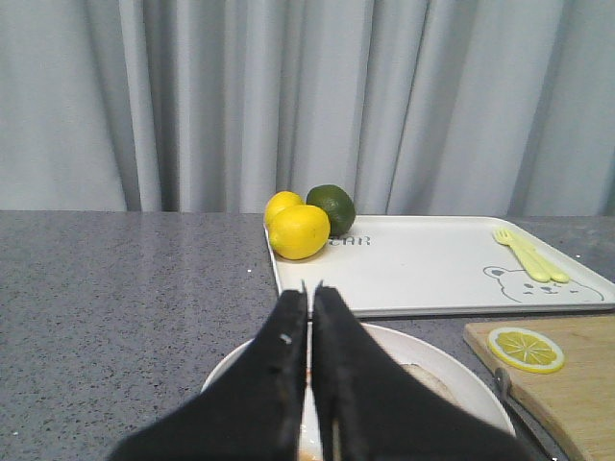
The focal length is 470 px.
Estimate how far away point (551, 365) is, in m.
0.37
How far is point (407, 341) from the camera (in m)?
0.38
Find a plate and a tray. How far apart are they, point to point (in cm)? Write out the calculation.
Plate: at (475, 398), depth ~ 32.9 cm
Tray: at (398, 266), depth ~ 57.9 cm
Offset across the image ~ 6.1 cm
Depth offset = 57.9 - 32.9 = 25.0 cm
Distance = sqrt(offset across the image**2 + depth offset**2) = sqrt(6.1**2 + 25.0**2) = 25.7 cm
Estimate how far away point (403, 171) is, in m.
0.76
